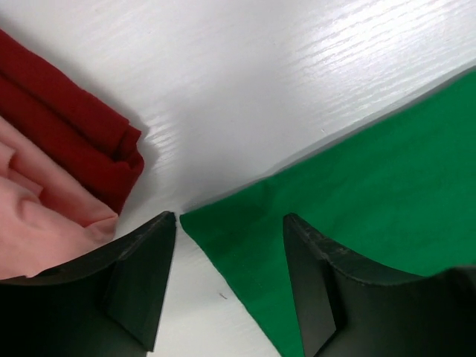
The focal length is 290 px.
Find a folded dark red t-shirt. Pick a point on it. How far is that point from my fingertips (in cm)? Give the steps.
Where the fingertips would meet: pixel (228, 214), depth ≈ 14.9 cm
Folded dark red t-shirt: pixel (67, 127), depth ≈ 13.4 cm
Forward = object depth - fingertip depth = 13.4 - 14.9 = -1.5 cm
Right of the fingertips ≈ -7.5 cm
Down from the fingertips ≈ -4.2 cm
Distance = sqrt(forward^2 + right^2 + down^2) = sqrt((-1.5)^2 + (-7.5)^2 + (-4.2)^2) = 8.7 cm
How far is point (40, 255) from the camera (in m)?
0.119
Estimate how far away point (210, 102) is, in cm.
15.2
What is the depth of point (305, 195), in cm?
16.9
